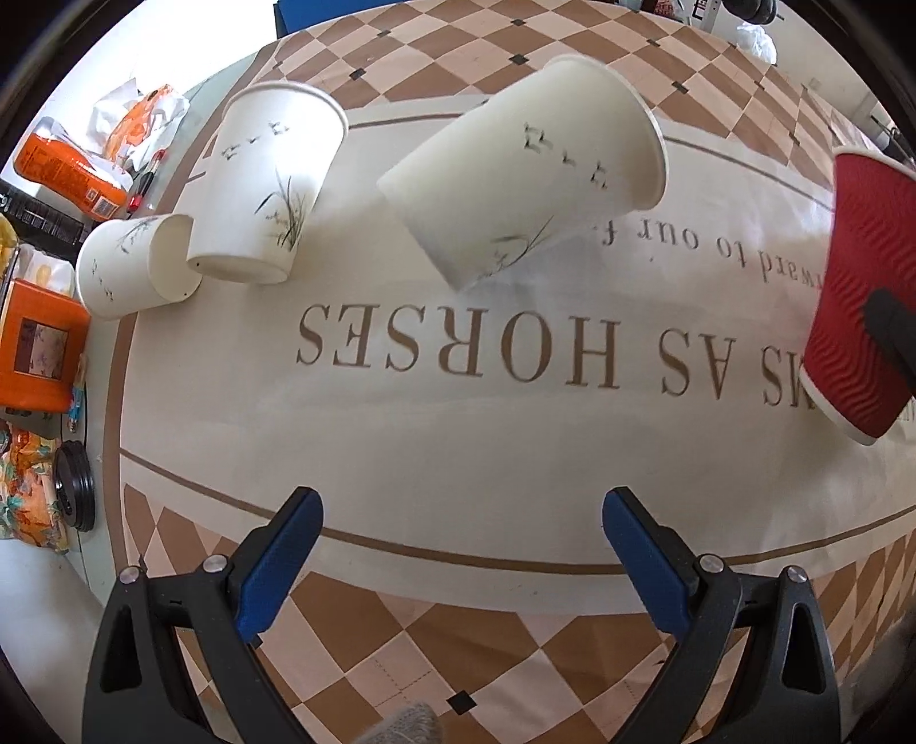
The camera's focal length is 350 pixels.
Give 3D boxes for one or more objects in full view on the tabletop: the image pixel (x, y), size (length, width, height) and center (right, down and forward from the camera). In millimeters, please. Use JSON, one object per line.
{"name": "white paper cup", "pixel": [571, 143], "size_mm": [93, 55, 68], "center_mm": [24, -69, 117]}

